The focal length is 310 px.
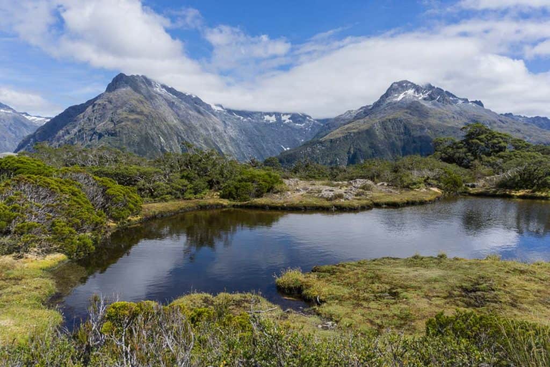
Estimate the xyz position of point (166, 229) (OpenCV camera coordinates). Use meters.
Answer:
(-22.11, 9.33, 63.75)

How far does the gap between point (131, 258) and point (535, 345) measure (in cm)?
4567

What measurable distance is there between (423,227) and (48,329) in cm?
6268

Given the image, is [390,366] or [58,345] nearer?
[390,366]

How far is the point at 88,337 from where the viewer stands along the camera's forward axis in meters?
16.2

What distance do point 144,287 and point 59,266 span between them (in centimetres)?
1410

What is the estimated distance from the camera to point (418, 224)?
65875 millimetres

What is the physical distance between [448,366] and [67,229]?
147ft

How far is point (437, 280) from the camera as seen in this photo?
31188mm

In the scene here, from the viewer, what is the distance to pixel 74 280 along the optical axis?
1427 inches

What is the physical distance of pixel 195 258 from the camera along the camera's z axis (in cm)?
4553

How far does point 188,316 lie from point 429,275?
83.3 ft

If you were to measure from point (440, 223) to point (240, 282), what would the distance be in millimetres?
49271

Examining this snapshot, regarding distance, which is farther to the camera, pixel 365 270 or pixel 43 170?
pixel 43 170

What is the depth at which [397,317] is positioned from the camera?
24.5 metres

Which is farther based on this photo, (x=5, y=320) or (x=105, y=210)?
(x=105, y=210)

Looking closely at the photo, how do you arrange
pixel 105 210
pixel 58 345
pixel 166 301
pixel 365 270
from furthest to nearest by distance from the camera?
1. pixel 105 210
2. pixel 365 270
3. pixel 166 301
4. pixel 58 345

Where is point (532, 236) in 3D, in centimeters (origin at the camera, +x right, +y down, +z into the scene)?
(4529, 928, 5500)

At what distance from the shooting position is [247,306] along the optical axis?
2819 cm

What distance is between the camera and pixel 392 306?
26.6 metres

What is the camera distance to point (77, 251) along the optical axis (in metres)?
42.9

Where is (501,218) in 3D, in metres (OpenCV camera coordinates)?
(50.37, 7.77, 69.44)

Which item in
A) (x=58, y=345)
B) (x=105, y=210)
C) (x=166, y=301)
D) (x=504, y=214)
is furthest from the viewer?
(x=504, y=214)
